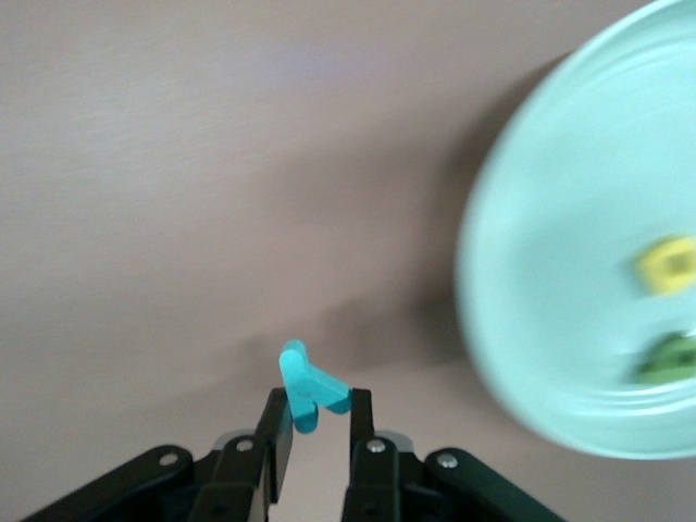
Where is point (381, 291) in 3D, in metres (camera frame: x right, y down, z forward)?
(0.014, 0.014, 0.198)

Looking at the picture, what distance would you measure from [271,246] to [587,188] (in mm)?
141

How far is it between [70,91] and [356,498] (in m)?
0.18

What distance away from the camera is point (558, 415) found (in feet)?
0.66

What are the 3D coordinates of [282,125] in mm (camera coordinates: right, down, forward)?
(-29, -58, 176)

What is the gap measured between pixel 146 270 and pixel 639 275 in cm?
22.9

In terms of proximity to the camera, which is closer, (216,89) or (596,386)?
(216,89)

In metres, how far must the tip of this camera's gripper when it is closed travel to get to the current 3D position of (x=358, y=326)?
0.05

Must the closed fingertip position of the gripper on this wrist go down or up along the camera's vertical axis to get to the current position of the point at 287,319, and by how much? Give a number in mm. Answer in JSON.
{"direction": "up", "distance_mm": 33}

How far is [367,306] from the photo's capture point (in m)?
0.20

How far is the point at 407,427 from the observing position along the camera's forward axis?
22.0cm

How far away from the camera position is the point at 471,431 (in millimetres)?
222

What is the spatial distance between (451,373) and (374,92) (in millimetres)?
138

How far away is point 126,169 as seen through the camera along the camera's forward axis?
0.18 meters

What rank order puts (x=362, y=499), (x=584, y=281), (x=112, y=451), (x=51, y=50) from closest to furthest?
(x=362, y=499) → (x=51, y=50) → (x=584, y=281) → (x=112, y=451)

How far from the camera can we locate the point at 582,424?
0.20 meters

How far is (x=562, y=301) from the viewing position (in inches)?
7.75

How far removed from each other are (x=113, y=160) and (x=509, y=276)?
7.07 inches

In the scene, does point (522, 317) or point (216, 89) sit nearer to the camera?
point (216, 89)

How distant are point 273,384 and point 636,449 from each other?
17.9 centimetres

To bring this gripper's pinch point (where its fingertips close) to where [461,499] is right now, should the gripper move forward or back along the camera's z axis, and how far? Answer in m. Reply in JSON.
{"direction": "back", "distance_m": 0.066}

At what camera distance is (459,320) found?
0.20m

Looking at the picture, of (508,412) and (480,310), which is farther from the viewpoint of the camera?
(508,412)

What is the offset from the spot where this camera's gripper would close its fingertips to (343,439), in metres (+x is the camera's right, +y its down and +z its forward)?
(0.007, 0.034, 0.057)

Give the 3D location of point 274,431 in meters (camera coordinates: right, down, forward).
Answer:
(-0.024, 0.052, 0.130)

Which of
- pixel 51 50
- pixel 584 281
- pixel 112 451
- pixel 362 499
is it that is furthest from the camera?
pixel 112 451

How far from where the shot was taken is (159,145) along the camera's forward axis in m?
0.18
